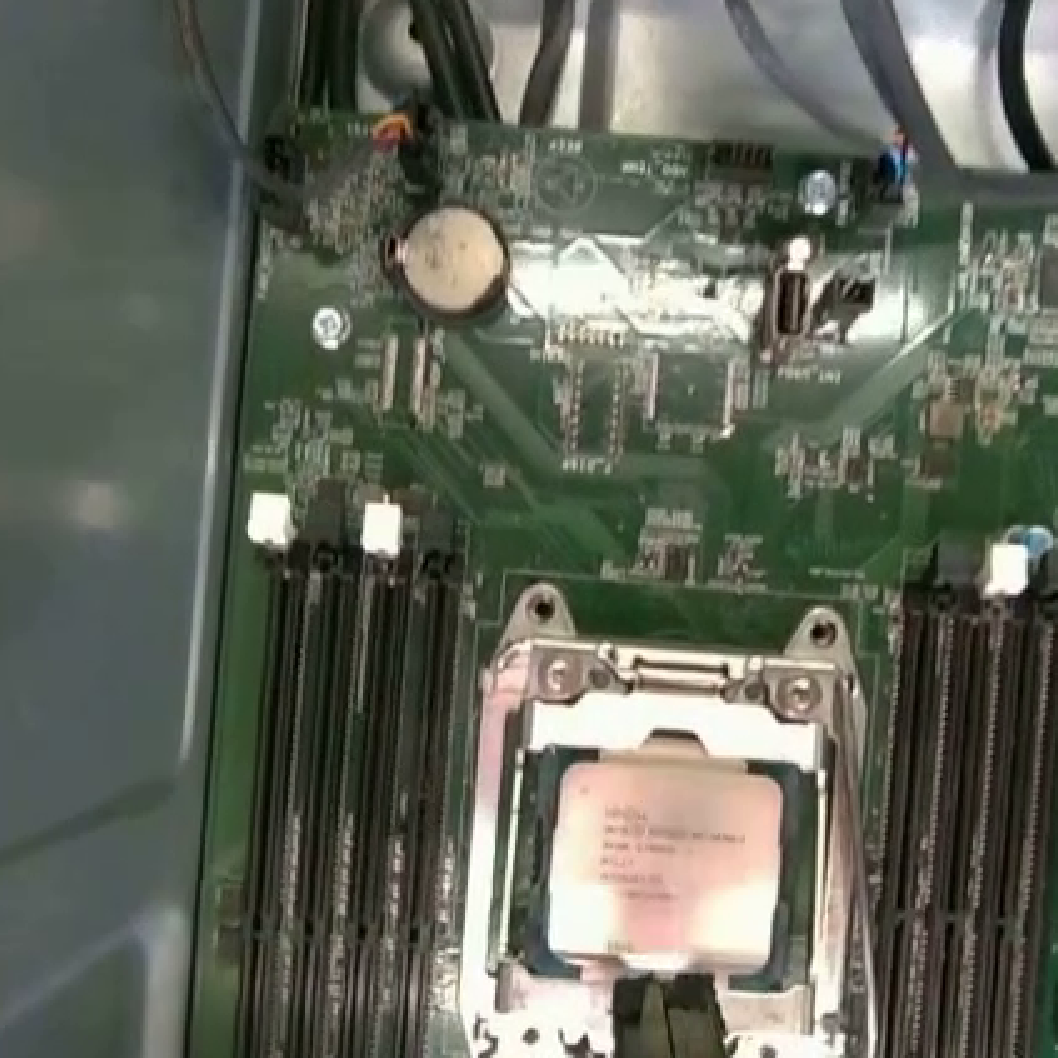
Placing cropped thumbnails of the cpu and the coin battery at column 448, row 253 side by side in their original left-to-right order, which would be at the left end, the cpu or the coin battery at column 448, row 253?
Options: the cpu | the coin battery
the coin battery
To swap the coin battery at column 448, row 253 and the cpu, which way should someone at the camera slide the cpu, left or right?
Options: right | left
left
